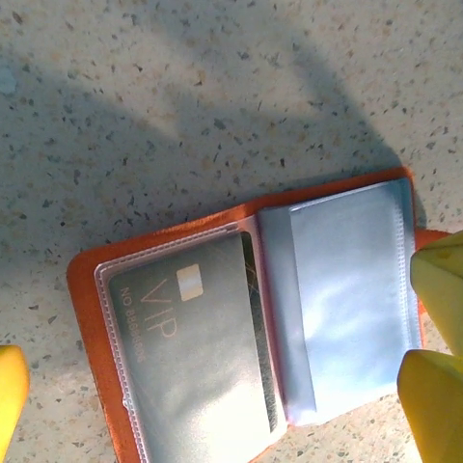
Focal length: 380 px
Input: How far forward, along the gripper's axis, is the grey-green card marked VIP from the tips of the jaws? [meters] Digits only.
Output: 0.032
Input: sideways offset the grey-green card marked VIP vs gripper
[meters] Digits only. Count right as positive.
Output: -0.008
